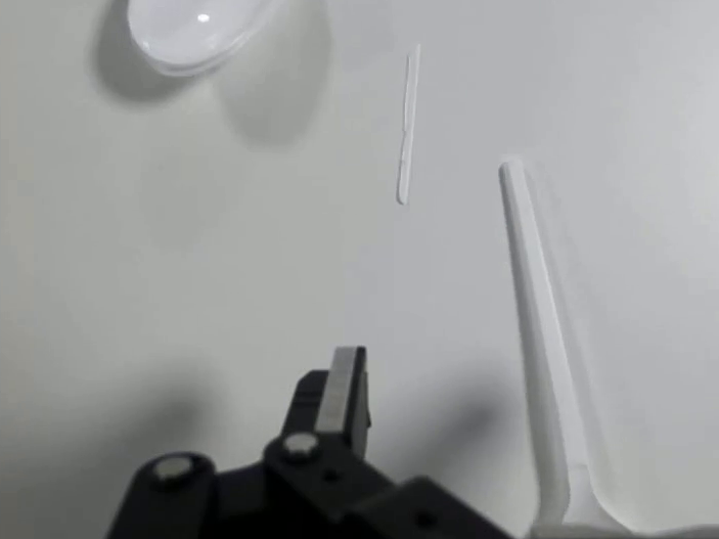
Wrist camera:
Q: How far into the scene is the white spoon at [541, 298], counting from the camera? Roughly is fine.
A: The camera is 21 cm from the white spoon at [541, 298].
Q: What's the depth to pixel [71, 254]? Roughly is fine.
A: Looks like 22 cm.
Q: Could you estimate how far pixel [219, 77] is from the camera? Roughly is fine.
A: About 22 cm.
